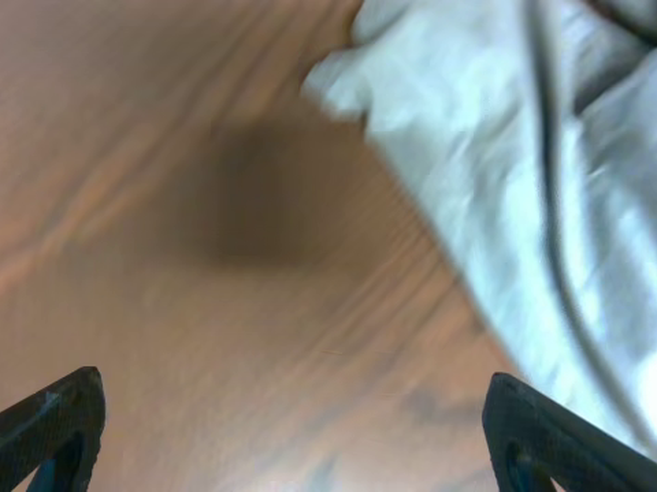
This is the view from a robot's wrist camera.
Estimate the camera's range to the surface at (63, 183).
[1] 11 centimeters
[2] 25 centimeters
[3] 17 centimeters
[4] 8 centimeters
[2] 25 centimeters
distance camera the surface at (579, 275)
[1] 7 centimeters
[2] 23 centimeters
[3] 13 centimeters
[2] 23 centimeters
For this image, determine the depth of the surface at (323, 361).
[1] 42 centimeters
[2] 131 centimeters
[3] 24 centimeters
[4] 74 centimeters
[3] 24 centimeters
Find the distance between the surface at (622, 354) and the camera.
[1] 22 centimeters
[2] 5 centimeters
[3] 13 centimeters
[4] 8 centimeters
[1] 22 centimeters
What is the distance between the camera and the surface at (597, 272)?
[1] 11 centimeters
[2] 22 centimeters
[2] 22 centimeters
How far do you reckon the surface at (255, 458) is from the surface at (579, 275)?
[1] 19 centimeters
[2] 11 centimeters
[3] 7 centimeters
[1] 19 centimeters
how far the surface at (597, 272) from the surface at (251, 416)
[1] 19 centimeters
[2] 10 centimeters
[1] 19 centimeters
Is the surface at (255, 458) nearer than 40 centimeters to the camera or not?
[1] Yes
[2] No
[1] Yes
